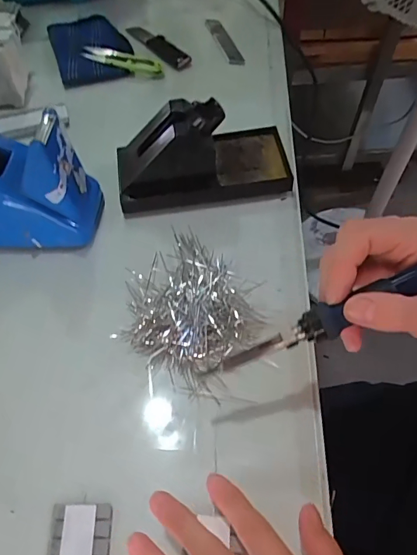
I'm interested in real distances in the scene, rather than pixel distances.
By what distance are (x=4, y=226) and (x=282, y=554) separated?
1.065 feet

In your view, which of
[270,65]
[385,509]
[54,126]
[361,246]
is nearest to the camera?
[361,246]

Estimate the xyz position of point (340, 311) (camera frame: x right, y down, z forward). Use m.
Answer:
(0.076, 0.020, 0.256)

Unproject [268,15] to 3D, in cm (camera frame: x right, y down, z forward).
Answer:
(7.1, -31.9, 56.8)

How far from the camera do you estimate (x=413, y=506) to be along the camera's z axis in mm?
370

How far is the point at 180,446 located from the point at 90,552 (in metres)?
0.087

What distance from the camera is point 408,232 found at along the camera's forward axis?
26.3cm

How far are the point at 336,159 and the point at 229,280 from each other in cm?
121.4

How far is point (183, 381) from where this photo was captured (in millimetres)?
316

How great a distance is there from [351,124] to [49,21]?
1.055m

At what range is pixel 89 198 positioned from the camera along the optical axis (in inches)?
15.49

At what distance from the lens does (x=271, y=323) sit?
0.348m

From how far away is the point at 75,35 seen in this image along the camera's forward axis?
551mm

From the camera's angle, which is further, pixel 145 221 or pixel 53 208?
pixel 145 221

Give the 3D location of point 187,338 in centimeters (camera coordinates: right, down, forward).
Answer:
(-1.7, 4.7, 33.1)

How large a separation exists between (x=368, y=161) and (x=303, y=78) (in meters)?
0.366

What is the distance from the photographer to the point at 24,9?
1.938 feet

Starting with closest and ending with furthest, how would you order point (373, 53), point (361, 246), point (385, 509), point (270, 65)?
1. point (361, 246)
2. point (385, 509)
3. point (270, 65)
4. point (373, 53)

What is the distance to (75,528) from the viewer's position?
0.854 feet

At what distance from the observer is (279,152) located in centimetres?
43.3

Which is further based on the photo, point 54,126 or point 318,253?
point 318,253

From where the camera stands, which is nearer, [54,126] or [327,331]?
[327,331]

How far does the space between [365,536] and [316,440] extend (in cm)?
14.5
